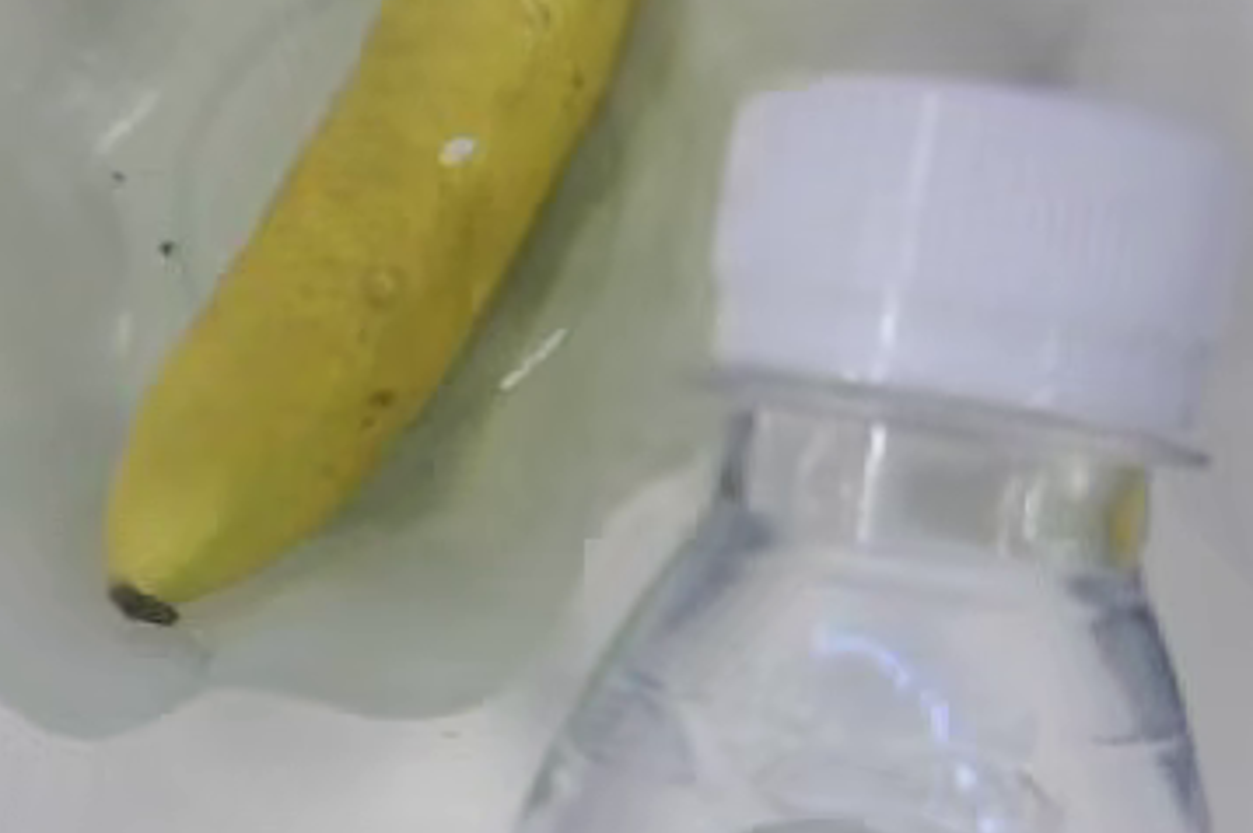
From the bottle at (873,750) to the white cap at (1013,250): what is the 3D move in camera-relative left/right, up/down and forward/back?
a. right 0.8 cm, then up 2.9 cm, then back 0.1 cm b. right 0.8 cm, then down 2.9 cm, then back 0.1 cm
a
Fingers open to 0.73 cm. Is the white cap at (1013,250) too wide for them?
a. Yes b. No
a
